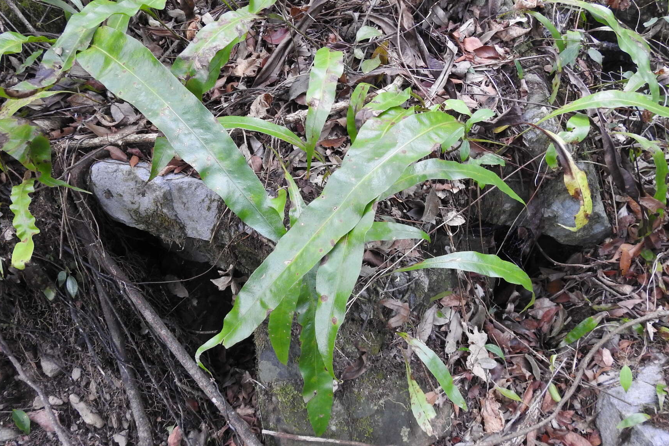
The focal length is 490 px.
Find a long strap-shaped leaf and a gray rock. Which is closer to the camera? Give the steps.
Long strap-shaped leaf: at (332, 216), depth ≈ 55.6 cm
Gray rock: at (175, 213), depth ≈ 77.6 cm
Comparison: 55.6 < 77.6
Closer to the camera: long strap-shaped leaf
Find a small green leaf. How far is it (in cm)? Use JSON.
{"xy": [620, 102], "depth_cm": 71.2}
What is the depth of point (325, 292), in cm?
54.9
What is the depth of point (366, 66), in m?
0.826
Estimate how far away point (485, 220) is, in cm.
85.4
